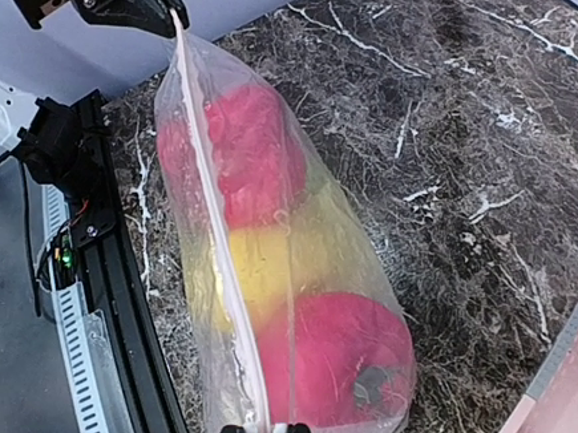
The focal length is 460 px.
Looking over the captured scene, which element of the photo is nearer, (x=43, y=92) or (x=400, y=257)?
(x=400, y=257)

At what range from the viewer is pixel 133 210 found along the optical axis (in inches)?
21.91

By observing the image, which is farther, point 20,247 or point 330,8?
point 330,8

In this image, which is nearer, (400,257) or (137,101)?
(400,257)

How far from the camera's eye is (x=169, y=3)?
173 mm

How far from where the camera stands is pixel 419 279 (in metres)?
0.420

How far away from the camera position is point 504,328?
0.374 meters

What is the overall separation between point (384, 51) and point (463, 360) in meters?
0.406

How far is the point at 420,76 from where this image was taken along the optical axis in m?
0.541

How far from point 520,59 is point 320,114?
0.897 feet

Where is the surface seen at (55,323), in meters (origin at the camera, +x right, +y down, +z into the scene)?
(-0.288, 0.133, 0.502)

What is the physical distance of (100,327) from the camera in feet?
1.571

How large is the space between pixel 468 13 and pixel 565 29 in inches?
5.63

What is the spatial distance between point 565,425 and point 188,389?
355mm

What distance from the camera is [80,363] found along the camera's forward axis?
46.5 cm

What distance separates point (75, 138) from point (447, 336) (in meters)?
0.470

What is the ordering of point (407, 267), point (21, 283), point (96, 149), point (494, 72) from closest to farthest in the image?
point (407, 267)
point (494, 72)
point (21, 283)
point (96, 149)

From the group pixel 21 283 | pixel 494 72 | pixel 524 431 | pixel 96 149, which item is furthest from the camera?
pixel 96 149

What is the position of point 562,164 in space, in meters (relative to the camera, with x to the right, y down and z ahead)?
(0.297, -0.056, 0.432)

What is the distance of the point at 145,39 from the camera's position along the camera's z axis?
689 millimetres

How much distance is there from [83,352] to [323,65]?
475 millimetres

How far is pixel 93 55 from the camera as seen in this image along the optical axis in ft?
2.192

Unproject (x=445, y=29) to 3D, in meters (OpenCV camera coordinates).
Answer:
(0.219, -0.256, 0.570)
